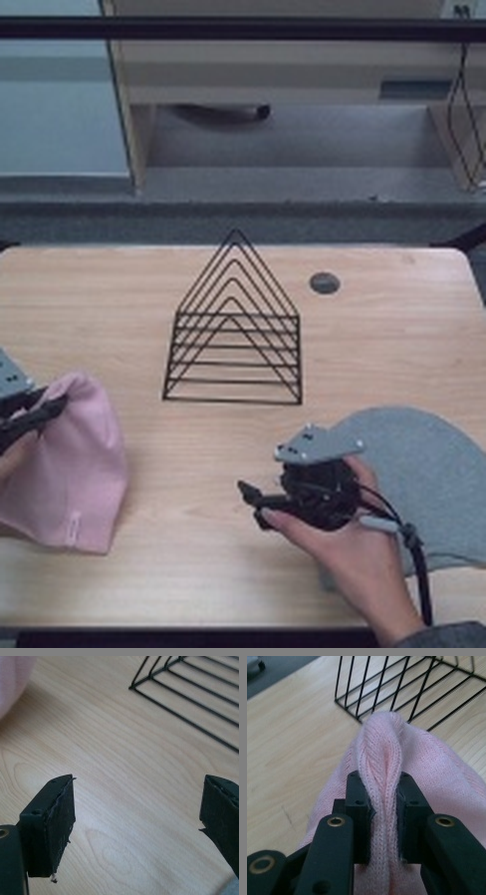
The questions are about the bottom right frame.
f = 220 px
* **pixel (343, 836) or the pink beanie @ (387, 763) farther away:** pink beanie @ (387, 763)
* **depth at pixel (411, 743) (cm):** 15
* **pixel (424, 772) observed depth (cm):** 13
